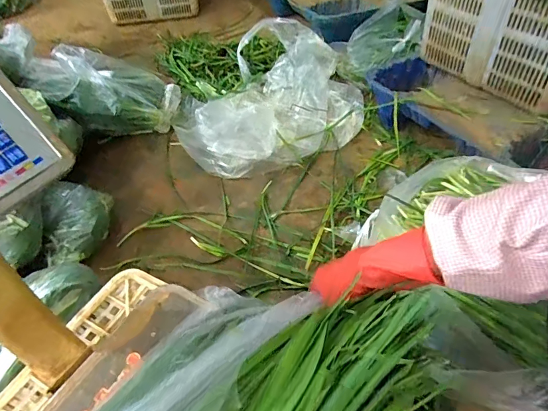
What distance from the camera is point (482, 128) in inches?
33.43

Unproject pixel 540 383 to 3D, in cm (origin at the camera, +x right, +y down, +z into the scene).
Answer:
(31.7, 21.2, 46.8)

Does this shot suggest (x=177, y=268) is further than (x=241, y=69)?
No

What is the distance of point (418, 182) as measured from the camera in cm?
73.4

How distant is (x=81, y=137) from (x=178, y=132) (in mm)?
236

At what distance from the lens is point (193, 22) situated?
1.49 m

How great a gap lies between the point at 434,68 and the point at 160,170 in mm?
761

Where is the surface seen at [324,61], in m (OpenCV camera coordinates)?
(0.145, -0.410, 1.123)

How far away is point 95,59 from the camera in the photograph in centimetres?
103.1

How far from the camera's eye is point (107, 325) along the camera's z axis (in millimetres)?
564

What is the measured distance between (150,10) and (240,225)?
108.3 centimetres

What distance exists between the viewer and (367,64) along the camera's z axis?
1106mm

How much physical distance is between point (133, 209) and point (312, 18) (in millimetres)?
813

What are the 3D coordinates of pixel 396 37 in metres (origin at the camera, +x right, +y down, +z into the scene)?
(0.353, -0.485, 1.134)

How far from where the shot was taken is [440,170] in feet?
2.40

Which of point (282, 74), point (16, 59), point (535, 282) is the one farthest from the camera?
point (282, 74)

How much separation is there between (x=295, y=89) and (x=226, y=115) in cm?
23.9

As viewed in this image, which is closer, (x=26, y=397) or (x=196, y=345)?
(x=196, y=345)

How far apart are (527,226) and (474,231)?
0.04 meters

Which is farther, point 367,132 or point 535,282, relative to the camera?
point 367,132

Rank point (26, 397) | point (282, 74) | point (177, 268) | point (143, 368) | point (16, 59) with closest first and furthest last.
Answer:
point (143, 368)
point (26, 397)
point (177, 268)
point (16, 59)
point (282, 74)

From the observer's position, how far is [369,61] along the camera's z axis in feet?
3.67

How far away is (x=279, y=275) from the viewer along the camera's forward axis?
0.79m
